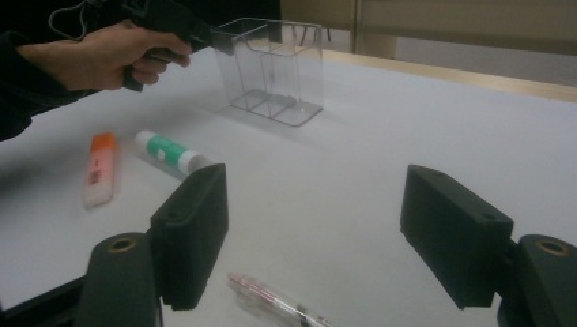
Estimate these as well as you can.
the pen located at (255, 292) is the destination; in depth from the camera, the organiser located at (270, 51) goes closer
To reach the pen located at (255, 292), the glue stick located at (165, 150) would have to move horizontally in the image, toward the right.
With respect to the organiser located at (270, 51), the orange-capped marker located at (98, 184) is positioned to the left in the frame.
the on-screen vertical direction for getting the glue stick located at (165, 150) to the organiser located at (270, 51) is up
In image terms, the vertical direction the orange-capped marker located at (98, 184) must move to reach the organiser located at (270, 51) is up.
